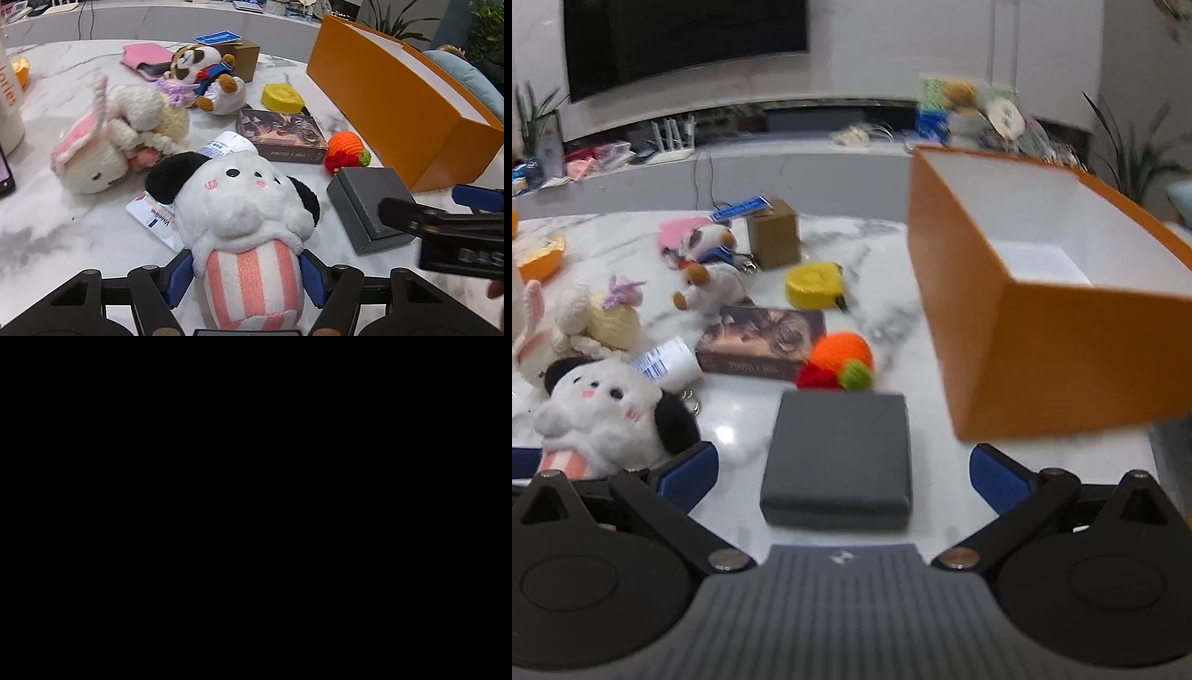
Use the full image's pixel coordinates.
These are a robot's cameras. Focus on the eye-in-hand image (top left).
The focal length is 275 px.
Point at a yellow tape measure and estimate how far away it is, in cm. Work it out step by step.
Location: (284, 98)
Opposite edges: (260, 98), (302, 98)
Span in the image = 302 − 260 = 42 px
Actual span ≈ 5.0 cm
Depth = focal length × actual span / span in the image = 275 × 5.0 / 42 = 32.7 cm
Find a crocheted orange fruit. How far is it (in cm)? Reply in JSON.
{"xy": [348, 149], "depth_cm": 23.6}
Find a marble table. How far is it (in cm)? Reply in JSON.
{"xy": [46, 231], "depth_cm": 17.5}
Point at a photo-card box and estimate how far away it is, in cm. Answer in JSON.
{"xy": [280, 136], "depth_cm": 24.2}
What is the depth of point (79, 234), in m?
0.182
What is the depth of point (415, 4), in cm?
134.8
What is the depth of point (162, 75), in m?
0.345
